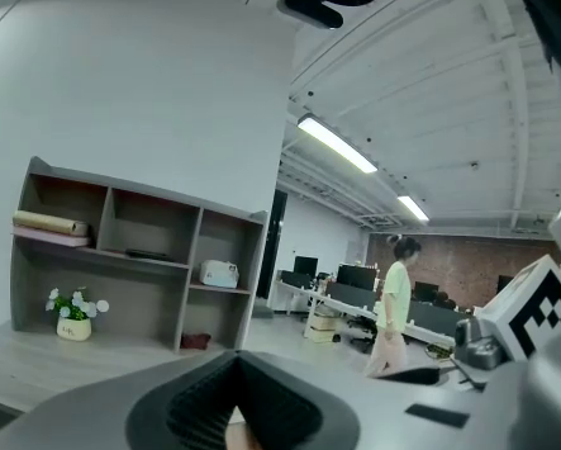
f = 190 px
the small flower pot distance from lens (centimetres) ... 33.3
